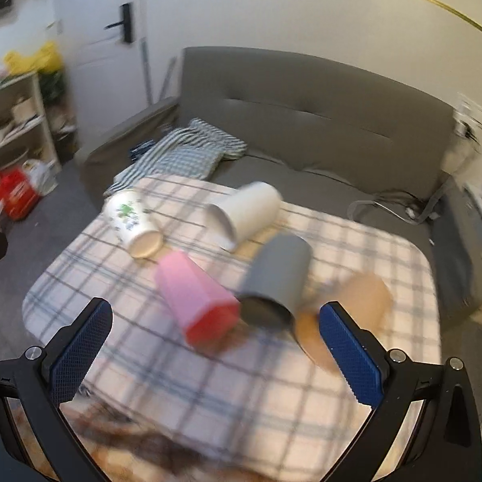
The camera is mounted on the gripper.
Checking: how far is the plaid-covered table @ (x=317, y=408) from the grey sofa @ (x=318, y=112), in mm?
They're about 891 millimeters apart.
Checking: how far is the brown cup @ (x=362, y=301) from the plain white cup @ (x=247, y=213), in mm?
They're about 182 millimeters apart.
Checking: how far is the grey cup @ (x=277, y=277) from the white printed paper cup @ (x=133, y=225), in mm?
They're about 191 millimeters apart.
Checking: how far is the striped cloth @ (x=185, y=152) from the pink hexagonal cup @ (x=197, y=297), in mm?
They're about 734 millimeters apart.
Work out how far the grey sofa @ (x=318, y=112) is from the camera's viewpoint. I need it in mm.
About 782 millimeters from the camera.
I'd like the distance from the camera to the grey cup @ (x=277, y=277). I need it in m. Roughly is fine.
I'd say 0.24 meters.
